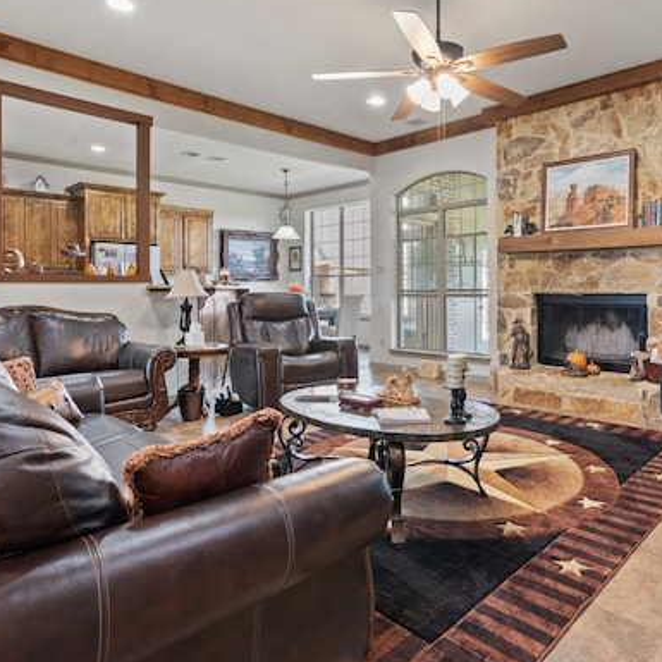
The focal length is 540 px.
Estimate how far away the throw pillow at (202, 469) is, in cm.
114.8
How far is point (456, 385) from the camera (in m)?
2.60
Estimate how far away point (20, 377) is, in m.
2.66
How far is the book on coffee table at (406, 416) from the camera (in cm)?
246.1
